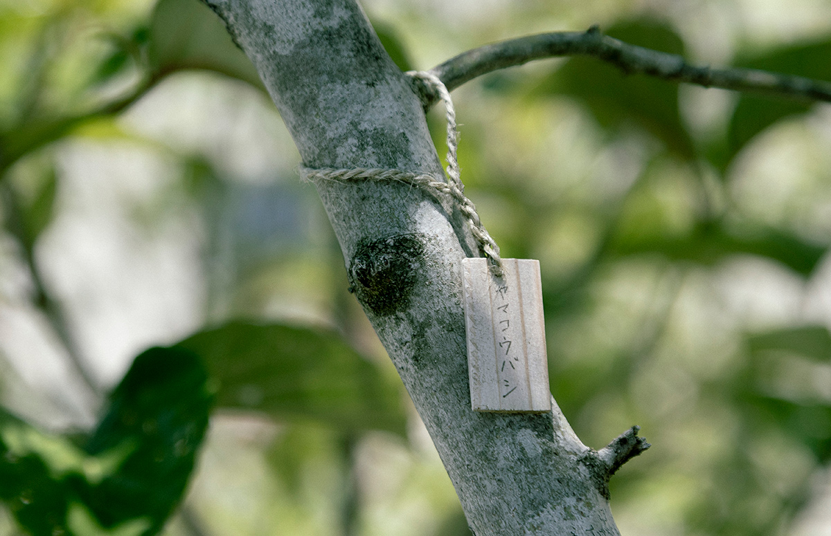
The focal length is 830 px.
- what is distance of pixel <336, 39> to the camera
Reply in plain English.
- Roughly 31.5 centimeters.
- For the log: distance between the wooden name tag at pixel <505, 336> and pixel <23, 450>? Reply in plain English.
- About 28.7 centimeters apart.
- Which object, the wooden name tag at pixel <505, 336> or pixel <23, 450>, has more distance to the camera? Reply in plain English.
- The farther one is pixel <23, 450>.
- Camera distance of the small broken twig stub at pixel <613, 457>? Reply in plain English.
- Depth: 28.7 centimeters.
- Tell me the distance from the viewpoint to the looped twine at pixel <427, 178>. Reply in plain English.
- The depth is 30.2 centimeters.
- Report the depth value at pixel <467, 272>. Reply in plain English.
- Depth: 30.0 centimeters.
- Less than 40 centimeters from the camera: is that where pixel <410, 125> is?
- yes
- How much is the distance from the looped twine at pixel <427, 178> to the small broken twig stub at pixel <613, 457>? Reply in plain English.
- approx 11.8 centimeters
